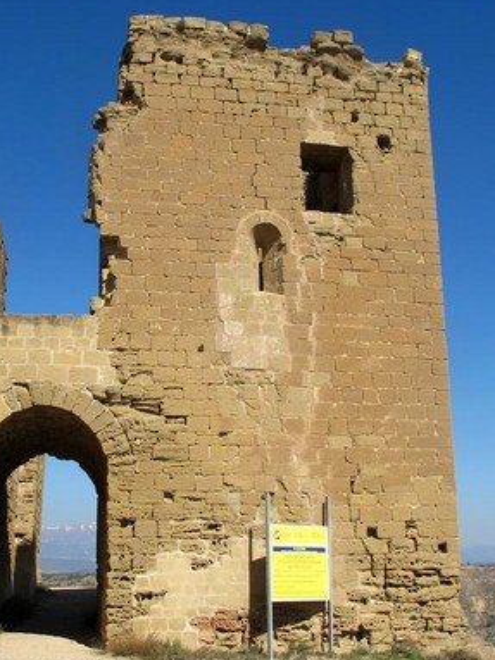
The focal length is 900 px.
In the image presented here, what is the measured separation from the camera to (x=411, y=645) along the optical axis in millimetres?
12212

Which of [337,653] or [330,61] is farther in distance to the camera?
[330,61]

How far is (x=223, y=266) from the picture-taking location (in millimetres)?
12820

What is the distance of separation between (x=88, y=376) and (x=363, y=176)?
16.9 feet

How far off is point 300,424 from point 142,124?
16.0ft

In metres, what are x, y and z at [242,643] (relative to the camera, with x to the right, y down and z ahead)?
(-0.07, 4.09, 11.79)

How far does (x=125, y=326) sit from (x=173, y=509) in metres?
2.56

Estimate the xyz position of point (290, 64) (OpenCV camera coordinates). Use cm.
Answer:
(66, -408, 1392)

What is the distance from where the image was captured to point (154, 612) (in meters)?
11.6

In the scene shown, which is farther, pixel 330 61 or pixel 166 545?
pixel 330 61

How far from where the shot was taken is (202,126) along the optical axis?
43.6 ft

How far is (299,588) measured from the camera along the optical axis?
11586 millimetres

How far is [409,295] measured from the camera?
44.0 ft

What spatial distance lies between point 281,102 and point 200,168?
5.58 feet

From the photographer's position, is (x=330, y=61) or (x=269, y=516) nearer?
(x=269, y=516)

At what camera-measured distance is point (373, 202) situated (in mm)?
13718

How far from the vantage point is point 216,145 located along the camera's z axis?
43.5ft

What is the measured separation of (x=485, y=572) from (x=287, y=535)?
33.2 m

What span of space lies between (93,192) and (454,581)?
293 inches

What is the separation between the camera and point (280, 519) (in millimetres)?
12179

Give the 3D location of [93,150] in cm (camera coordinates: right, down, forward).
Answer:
(-220, -258, 1296)
